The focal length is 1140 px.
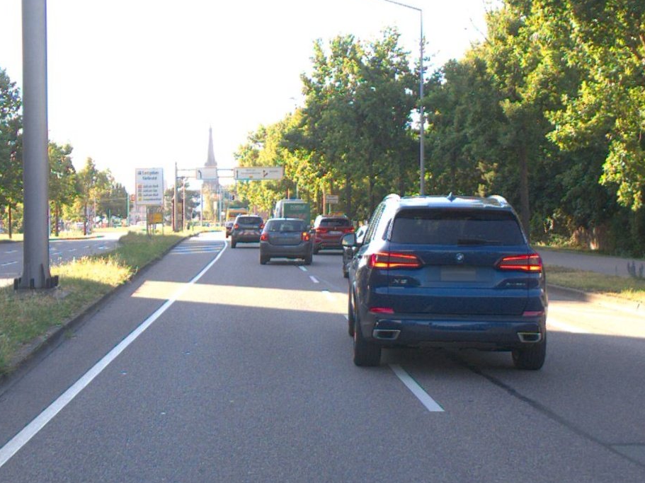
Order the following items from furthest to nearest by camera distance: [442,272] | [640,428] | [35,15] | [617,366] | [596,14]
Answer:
[596,14], [35,15], [617,366], [442,272], [640,428]

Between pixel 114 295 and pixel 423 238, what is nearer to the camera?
pixel 423 238

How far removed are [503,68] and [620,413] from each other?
71.2 ft

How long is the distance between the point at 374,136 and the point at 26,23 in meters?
35.0

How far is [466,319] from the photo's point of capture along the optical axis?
10.7 metres

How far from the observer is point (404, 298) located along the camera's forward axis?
10.8m

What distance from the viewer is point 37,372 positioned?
36.2 ft

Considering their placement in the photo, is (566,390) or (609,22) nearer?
(566,390)

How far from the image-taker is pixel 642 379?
11.5 meters

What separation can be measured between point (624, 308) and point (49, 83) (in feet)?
34.6

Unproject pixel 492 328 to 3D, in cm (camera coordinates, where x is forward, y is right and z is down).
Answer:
(1062, 155, 76)

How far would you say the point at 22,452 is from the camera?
24.2 feet

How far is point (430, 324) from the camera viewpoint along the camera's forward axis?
1070 cm

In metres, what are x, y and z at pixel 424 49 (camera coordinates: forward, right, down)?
(50.89, 4.52, -8.17)

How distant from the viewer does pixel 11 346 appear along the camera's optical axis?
1081cm

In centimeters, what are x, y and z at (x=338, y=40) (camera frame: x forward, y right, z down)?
(7121, 96, -1197)

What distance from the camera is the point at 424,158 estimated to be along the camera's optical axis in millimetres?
51618

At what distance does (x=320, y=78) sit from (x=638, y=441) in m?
63.2

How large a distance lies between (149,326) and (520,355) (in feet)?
20.7

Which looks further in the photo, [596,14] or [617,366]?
[596,14]

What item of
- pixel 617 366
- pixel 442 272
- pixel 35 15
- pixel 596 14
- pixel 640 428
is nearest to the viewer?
pixel 640 428

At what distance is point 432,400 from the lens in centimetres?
994

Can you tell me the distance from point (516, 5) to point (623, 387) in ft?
38.5
